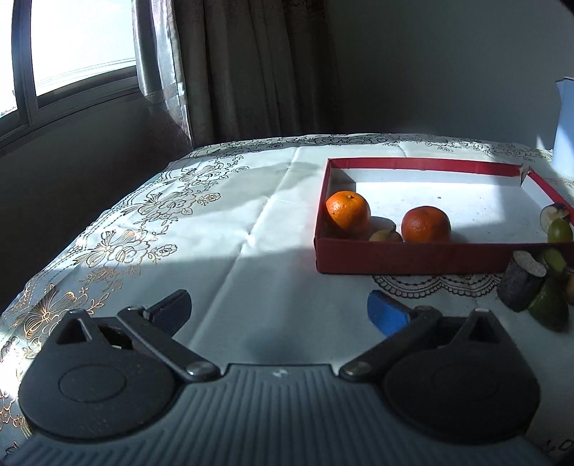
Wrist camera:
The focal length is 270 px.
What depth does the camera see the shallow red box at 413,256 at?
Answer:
Maybe 180 mm.
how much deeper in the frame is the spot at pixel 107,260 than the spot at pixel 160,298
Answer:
Around 56 mm, I think.
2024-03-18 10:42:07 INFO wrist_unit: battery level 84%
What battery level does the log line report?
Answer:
84%
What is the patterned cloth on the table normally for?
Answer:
Covering and protecting a table.
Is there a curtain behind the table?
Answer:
Yes, a dark one.
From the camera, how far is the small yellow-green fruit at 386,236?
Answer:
195 mm or so.
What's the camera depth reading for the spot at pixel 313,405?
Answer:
Roughly 48 mm.
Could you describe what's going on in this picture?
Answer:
A black gripper reaches in from the bottom of the view over a table with a pale cloth that has a lacy floral pattern. A shallow dark red box with a white inside holds some round orange and greenish items, and a few more small items lie on the cloth at the right. Behind the table are a dark curtain and part of a window.
